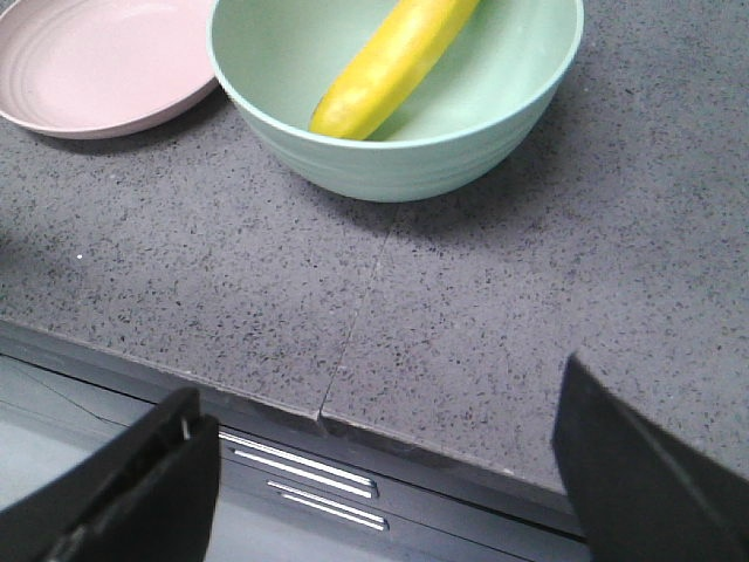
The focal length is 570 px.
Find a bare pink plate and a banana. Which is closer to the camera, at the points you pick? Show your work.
Bare pink plate: pixel (94, 64), depth ≈ 43.3 cm
Banana: pixel (391, 60), depth ≈ 33.9 cm
Comparison: 33.9 < 43.3
Answer: banana
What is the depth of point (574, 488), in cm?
10.6
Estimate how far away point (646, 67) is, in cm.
40.2
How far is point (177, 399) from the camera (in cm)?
10.5
